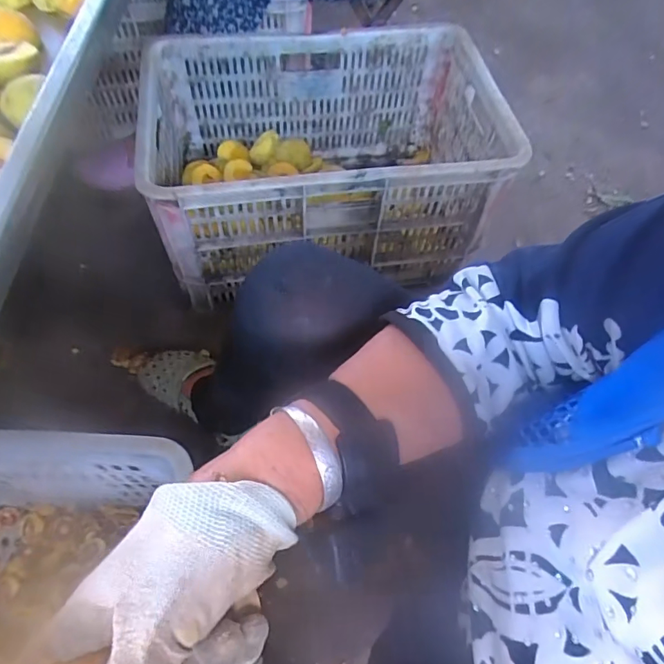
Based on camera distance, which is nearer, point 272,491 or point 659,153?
point 272,491

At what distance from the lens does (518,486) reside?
0.254m

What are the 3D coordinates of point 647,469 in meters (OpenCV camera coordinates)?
(0.127, 0.055, 0.193)

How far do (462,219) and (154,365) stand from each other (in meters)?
0.509

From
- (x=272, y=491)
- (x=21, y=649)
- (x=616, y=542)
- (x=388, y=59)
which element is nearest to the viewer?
(x=616, y=542)

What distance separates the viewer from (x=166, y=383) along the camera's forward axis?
69.7cm

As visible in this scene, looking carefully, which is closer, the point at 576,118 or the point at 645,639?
the point at 645,639

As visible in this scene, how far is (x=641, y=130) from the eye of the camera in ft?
3.574

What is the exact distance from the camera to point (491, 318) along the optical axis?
287 millimetres

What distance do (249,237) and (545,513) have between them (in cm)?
54.6

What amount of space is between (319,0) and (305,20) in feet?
0.146

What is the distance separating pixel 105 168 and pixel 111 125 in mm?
83

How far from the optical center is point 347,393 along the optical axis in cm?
26.5

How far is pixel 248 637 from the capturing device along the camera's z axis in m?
0.208

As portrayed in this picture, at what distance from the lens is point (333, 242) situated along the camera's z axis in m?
0.737

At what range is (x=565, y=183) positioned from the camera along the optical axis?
39.58 inches

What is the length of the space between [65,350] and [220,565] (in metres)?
0.669

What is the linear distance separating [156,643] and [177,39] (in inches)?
32.77

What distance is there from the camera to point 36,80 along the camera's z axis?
45.7cm

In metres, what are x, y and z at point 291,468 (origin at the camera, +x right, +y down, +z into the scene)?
(-0.019, 0.065, 0.230)

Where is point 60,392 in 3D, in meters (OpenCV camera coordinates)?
(-0.395, 0.088, 0.701)

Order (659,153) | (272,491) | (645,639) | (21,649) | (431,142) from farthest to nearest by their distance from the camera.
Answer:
(659,153), (431,142), (21,649), (272,491), (645,639)

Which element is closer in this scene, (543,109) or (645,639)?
(645,639)
